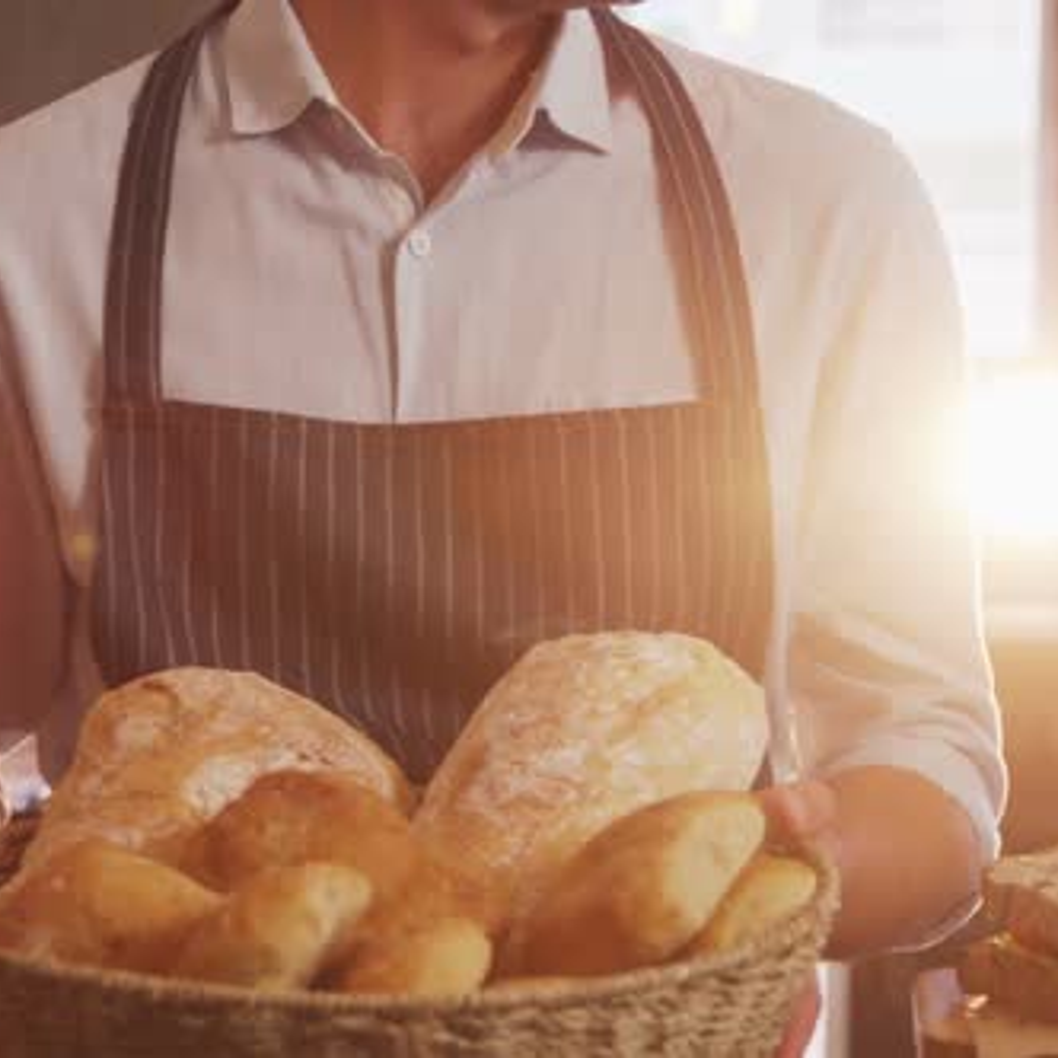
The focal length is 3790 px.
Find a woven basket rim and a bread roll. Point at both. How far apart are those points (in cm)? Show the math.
Woven basket rim: pixel (368, 1005), depth ≈ 133.7 cm
Bread roll: pixel (195, 760), depth ≈ 158.8 cm
Offset across the image ≈ 10.2 cm
Depth offset = 158.8 - 133.7 = 25.1 cm
Total distance = √(offset across the image² + depth offset²) = √(10.2² + 25.1²) = 27.1 cm
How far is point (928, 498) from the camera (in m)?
1.894
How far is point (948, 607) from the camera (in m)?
1.894
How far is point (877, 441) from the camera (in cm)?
191.6
